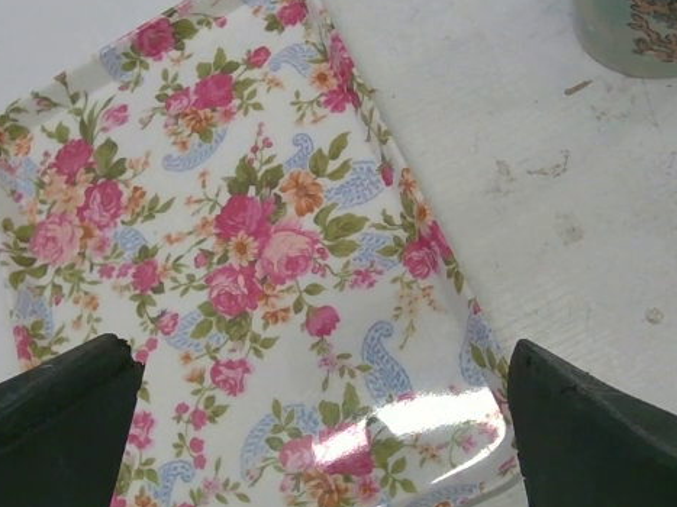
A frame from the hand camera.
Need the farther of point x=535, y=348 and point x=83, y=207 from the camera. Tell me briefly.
Point x=83, y=207.
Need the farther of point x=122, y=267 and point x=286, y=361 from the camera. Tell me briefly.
Point x=122, y=267.
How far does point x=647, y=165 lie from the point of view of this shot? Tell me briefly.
The camera is 26.7 centimeters from point x=647, y=165.
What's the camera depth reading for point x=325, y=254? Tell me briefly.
Estimated at 29.5 centimeters.
